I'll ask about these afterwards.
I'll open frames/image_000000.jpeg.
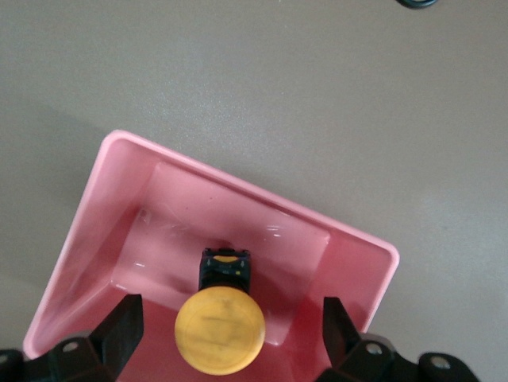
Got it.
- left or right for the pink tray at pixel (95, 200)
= left
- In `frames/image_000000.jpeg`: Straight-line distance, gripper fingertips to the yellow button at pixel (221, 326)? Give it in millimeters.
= 39
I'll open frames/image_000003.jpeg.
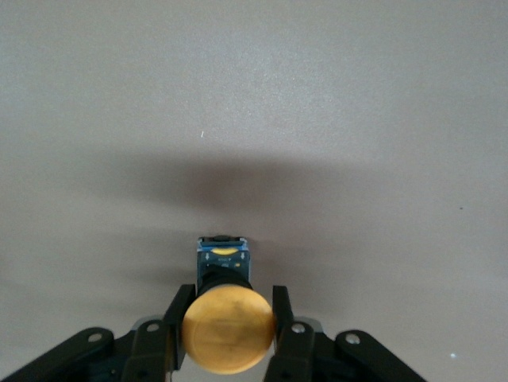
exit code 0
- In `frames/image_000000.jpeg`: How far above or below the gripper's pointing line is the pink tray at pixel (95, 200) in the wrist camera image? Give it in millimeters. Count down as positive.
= -59
